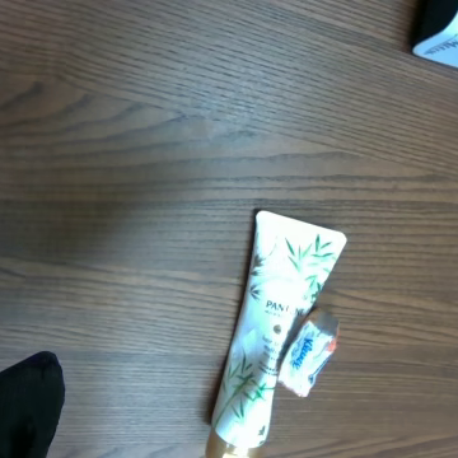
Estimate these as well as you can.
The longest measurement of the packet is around 7.0 cm.
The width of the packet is 3.2 cm.
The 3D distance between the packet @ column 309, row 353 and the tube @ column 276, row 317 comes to 3.9 cm.
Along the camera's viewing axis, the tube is 31.8 cm out.
